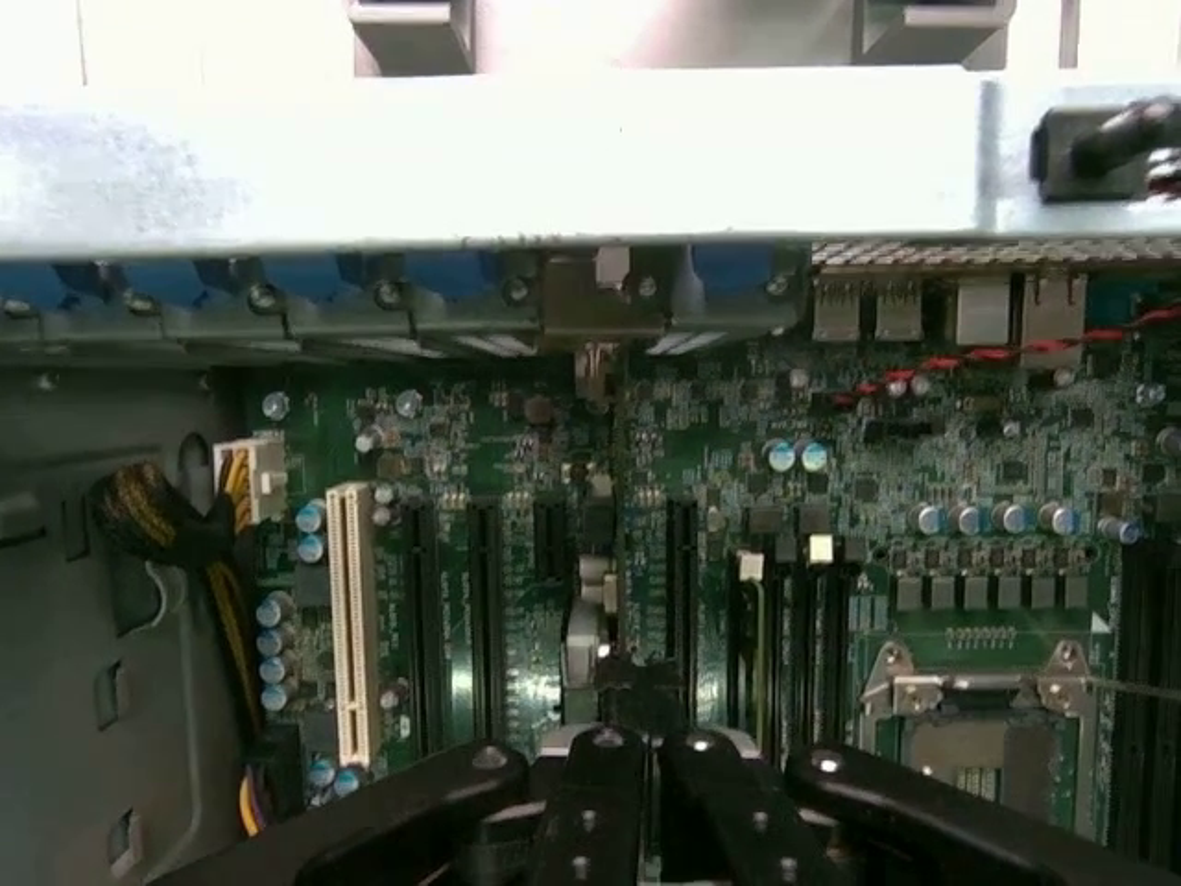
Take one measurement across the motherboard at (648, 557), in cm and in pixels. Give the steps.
True size ≈ 27.4 cm
Opposite edges: (257, 557), (1124, 557)
Apparent size = 1124 - 257 = 867 px
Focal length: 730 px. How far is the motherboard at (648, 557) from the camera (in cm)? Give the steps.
Distance = focal length × true size / apparent size = 730 × 27.4 / 867 = 23.1 cm
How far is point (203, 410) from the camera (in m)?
0.215
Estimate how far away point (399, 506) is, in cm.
22.4
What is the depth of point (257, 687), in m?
0.229
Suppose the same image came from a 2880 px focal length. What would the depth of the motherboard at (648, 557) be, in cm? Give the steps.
Distance = focal length × true size / apparent size = 2880 × 27.4 / 867 = 91.0 cm
